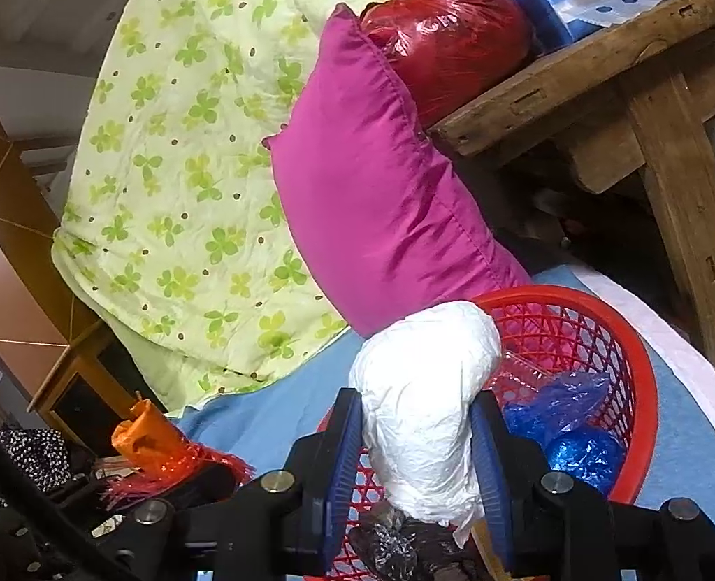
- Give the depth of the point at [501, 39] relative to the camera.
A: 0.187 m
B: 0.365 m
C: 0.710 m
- B
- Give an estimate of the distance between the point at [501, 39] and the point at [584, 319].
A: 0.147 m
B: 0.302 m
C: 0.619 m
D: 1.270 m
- B
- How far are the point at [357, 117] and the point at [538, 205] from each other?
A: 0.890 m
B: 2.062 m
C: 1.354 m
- A
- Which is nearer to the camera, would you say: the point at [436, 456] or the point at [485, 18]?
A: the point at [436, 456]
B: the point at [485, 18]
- A
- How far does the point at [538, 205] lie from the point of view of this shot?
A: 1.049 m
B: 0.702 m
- A
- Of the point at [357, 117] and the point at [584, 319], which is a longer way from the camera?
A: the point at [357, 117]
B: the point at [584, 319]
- A
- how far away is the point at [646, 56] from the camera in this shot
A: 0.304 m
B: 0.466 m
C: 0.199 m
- A
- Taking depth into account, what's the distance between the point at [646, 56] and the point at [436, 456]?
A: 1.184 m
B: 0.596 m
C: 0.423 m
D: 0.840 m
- C
